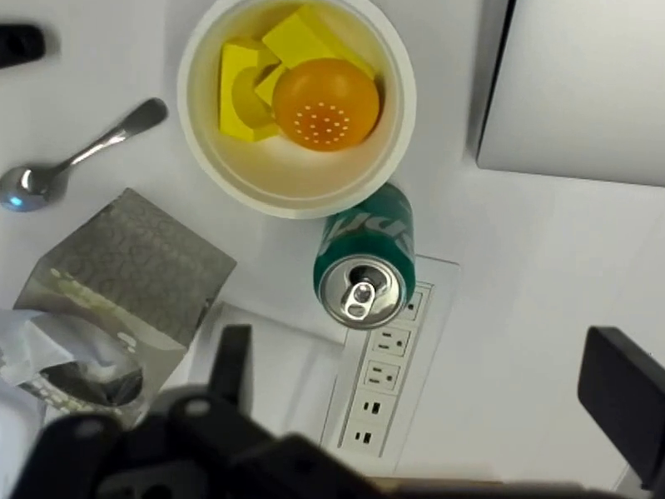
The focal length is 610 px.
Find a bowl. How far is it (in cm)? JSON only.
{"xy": [294, 182], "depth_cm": 43.0}
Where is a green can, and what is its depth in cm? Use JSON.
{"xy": [364, 261], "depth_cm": 35.9}
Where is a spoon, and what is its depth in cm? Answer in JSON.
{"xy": [32, 184], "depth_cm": 49.1}
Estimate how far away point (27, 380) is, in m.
0.39
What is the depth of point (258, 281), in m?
0.52
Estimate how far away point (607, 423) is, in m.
0.15
